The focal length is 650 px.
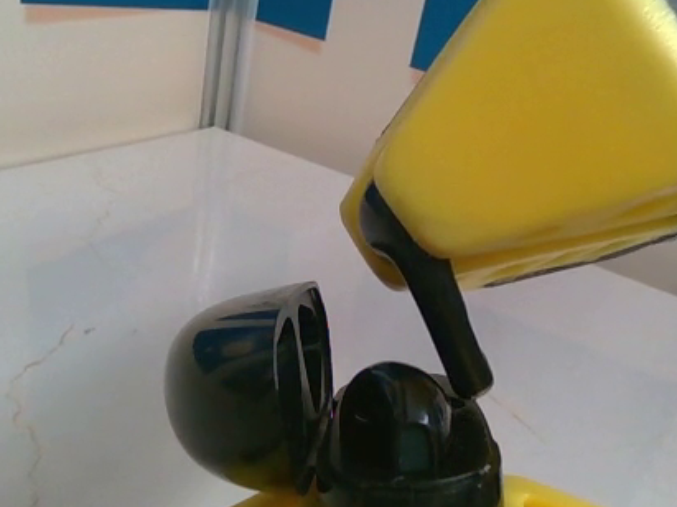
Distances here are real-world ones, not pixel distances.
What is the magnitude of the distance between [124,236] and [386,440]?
0.48 metres

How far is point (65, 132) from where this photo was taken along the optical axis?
0.67 m

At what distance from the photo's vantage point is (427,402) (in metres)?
0.07

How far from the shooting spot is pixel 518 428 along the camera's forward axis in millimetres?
376

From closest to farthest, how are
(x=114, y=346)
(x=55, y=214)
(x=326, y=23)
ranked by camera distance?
(x=114, y=346) → (x=55, y=214) → (x=326, y=23)

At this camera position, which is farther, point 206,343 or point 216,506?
point 216,506

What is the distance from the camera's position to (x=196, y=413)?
6.9 cm

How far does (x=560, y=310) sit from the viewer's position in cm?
53.1

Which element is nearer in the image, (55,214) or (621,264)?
(55,214)

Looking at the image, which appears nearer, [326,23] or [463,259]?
[463,259]

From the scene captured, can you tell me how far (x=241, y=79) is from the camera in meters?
0.83

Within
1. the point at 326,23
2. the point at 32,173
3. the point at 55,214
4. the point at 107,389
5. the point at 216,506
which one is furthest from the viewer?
the point at 326,23

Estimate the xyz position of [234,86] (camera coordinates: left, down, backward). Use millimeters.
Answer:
(128, -209, -835)

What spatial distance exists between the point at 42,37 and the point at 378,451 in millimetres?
647

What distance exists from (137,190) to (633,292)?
0.47 m

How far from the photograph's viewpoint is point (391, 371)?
0.07 metres

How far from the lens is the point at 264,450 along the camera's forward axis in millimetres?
68

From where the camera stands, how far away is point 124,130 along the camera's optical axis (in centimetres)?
74.3

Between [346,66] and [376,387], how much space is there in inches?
29.30

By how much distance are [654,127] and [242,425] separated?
53 mm

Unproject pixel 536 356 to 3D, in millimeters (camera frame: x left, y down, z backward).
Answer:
(-143, 75, -457)

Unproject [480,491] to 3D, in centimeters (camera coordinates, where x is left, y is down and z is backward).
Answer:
(-1.4, 2.3, -6.2)

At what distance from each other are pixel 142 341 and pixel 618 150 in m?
0.36
